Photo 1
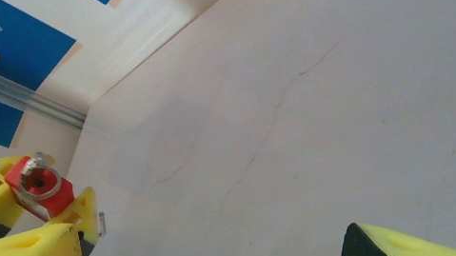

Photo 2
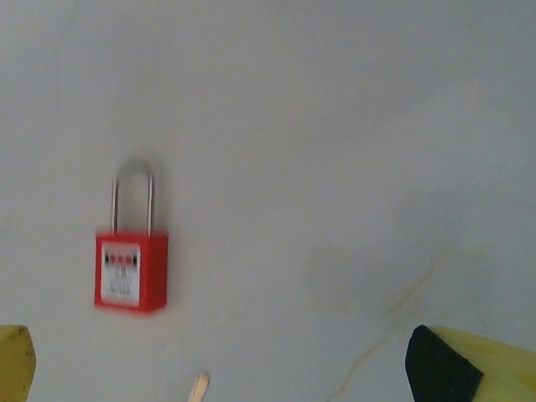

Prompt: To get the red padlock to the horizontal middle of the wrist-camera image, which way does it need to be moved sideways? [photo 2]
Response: right

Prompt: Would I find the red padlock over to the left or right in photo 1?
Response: left

